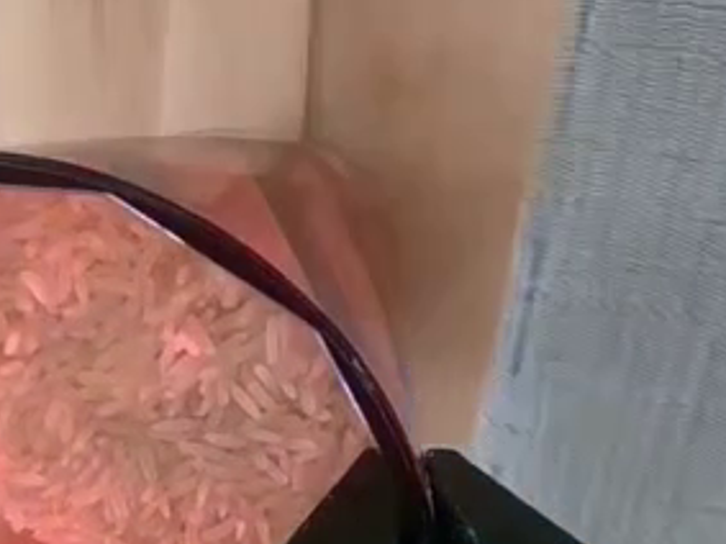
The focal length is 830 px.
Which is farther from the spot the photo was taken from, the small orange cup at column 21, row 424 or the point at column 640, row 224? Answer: The point at column 640, row 224 is farther.
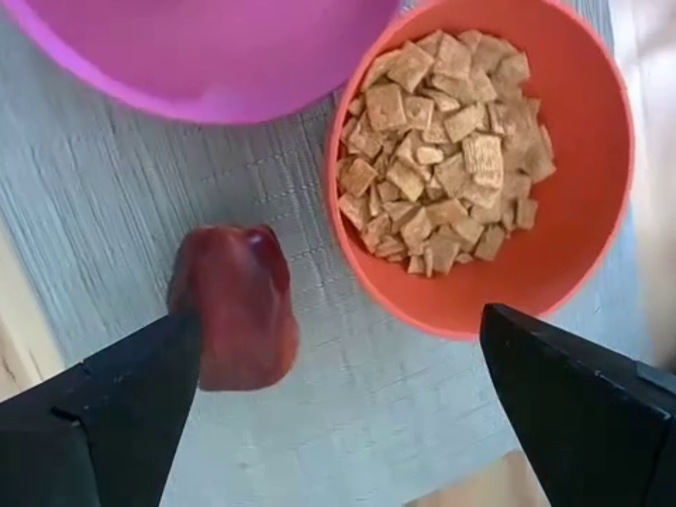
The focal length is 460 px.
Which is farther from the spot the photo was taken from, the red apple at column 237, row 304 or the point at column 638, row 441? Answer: The red apple at column 237, row 304 is farther.
